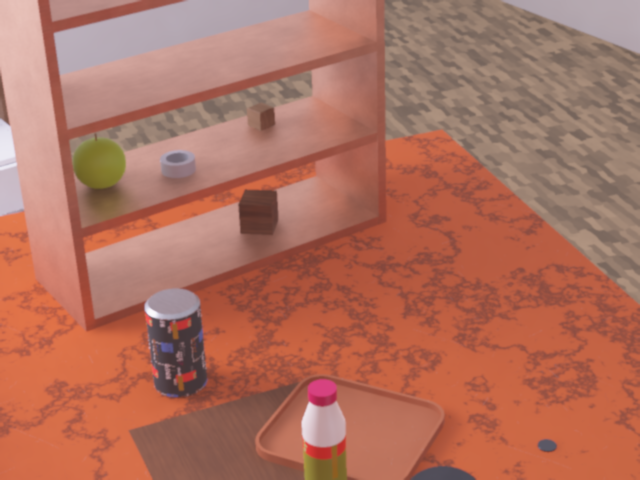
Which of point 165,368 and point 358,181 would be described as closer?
point 165,368

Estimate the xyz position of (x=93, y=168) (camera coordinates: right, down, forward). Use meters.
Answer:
(-0.298, -0.094, 1.701)

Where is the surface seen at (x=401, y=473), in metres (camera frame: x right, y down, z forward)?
(0.091, 0.260, 1.439)

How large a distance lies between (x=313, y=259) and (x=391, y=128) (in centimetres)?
219.5

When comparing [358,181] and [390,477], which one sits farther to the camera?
[358,181]

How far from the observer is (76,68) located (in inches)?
174.19

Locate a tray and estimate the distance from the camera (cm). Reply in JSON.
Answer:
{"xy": [371, 427], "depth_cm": 151.2}

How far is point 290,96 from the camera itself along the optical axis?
13.955 feet

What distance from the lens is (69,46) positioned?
4.376 m

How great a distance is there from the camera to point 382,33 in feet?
5.899

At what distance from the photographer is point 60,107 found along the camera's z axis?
156.0cm

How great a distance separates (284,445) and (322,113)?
616mm

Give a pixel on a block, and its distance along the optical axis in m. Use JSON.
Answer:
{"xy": [261, 116], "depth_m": 1.874}

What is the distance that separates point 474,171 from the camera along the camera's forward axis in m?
2.085

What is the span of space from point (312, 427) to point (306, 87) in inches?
120.17

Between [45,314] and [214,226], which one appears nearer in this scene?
[45,314]

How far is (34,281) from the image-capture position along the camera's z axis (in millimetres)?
1832

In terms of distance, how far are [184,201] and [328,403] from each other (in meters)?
0.484

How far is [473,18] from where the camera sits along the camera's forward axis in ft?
15.855
